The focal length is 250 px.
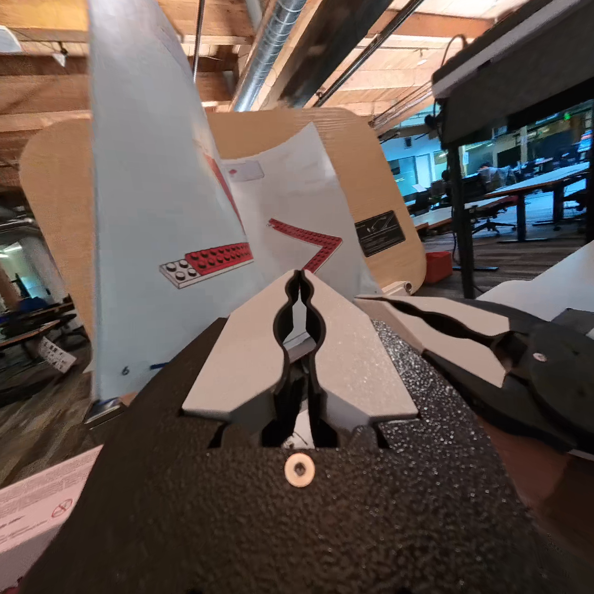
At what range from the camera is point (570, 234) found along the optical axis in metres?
3.023

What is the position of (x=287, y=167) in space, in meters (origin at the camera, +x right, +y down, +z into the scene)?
(-0.010, -0.128, 0.245)

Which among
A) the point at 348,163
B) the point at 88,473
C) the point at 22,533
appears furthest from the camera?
the point at 348,163

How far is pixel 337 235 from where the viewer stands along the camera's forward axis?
24.7 cm

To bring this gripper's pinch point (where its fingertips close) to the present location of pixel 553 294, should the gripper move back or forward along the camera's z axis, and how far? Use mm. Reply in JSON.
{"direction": "forward", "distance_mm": 340}

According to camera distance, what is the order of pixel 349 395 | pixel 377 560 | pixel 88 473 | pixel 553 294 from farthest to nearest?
pixel 553 294, pixel 88 473, pixel 349 395, pixel 377 560

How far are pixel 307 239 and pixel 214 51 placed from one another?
178.51 inches

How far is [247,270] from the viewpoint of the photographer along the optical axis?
13.7 cm

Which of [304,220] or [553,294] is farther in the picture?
[553,294]

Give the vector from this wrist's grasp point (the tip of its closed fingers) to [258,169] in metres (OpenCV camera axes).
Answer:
(-0.036, -0.102, 0.077)

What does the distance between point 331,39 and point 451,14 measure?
127.60 inches

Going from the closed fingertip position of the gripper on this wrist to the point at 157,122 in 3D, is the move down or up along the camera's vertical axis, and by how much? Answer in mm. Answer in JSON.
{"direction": "up", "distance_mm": 64}

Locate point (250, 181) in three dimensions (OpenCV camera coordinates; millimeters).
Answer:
(-42, -103, 221)

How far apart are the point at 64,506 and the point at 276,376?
0.608 ft

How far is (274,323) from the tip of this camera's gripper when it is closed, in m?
0.063

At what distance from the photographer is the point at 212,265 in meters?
0.120

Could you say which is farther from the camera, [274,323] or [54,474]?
[54,474]

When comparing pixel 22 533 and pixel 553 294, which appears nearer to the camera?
pixel 22 533

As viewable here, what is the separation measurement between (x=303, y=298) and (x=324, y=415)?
0.063 metres

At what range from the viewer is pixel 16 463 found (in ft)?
5.858

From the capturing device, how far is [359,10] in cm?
202.2

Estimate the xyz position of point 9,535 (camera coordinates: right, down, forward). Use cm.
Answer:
(-16.2, 13.5, 14.1)

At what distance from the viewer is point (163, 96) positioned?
119 mm

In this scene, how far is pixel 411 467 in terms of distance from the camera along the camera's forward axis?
0.164 ft

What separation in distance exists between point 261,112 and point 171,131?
0.558 ft

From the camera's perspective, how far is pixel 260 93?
3442mm

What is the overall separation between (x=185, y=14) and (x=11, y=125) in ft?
9.795
